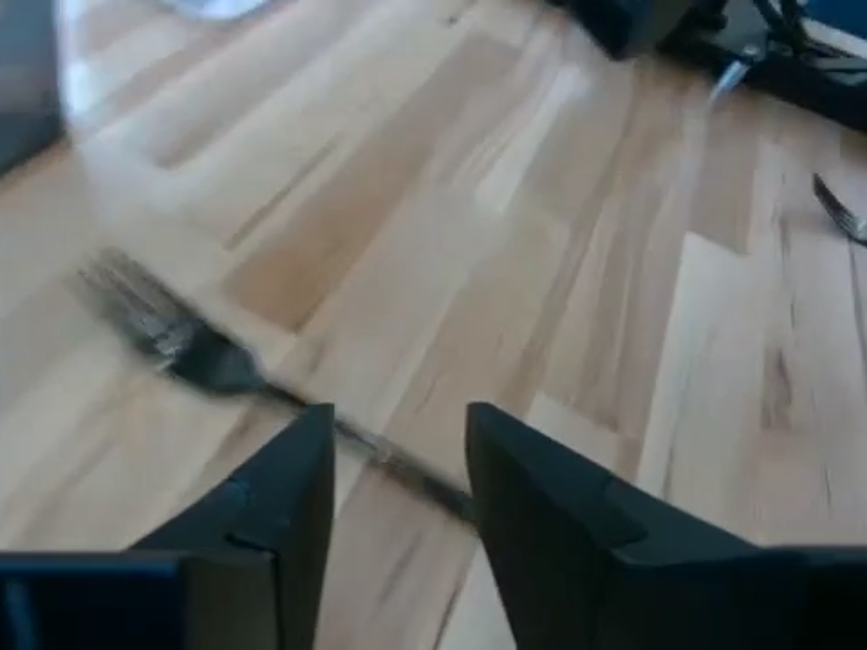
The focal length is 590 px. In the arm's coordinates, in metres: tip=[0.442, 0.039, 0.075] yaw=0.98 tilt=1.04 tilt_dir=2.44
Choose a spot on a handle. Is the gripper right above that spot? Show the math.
Handle: pixel (376, 457)
Spot straight below the gripper: (333, 570)
Offset right in the image ≈ 0.013 m
Offset up in the image ≈ 0.038 m
Image right, in the arm's axes = (cos(yaw), sin(yaw)) = (cos(0.98), sin(0.98)) = (0.557, 0.830)
Image up, in the arm's axes = (-sin(yaw), cos(yaw)) = (-0.830, 0.557)
Move = offset right × image right + offset up × image up = 0.013 × (0.557, 0.830) + 0.038 × (-0.830, 0.557) = (-0.024, 0.032) m
New position = tip + move = (0.442, 0.039) + (-0.024, 0.032) = (0.418, 0.071) m
Length of the move = √((-0.024)² + 0.032²) = 0.040 m
Lined up (within 0.02 m)? 0.040 ≥ 0.02, so no
